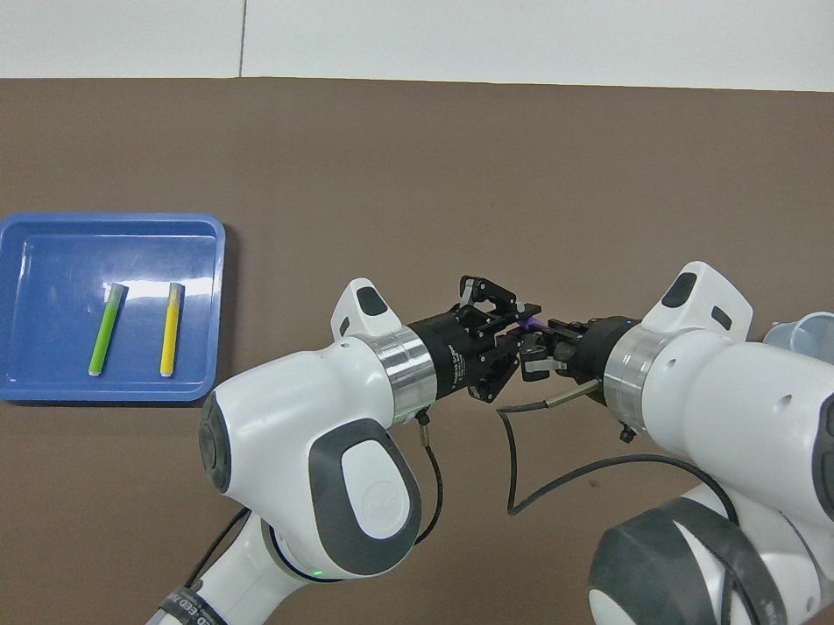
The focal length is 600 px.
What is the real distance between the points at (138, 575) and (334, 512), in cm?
58.7
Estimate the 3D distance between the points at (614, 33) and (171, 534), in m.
0.99
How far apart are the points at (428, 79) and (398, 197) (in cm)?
19.3
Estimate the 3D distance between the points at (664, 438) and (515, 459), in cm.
48.7
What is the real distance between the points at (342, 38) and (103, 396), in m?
0.63
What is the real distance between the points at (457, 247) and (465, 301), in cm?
32.4
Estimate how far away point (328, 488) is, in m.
0.42
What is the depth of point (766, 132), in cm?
92.9
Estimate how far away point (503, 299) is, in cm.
61.2
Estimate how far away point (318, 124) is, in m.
0.93
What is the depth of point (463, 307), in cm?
57.9
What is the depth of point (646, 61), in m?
0.94
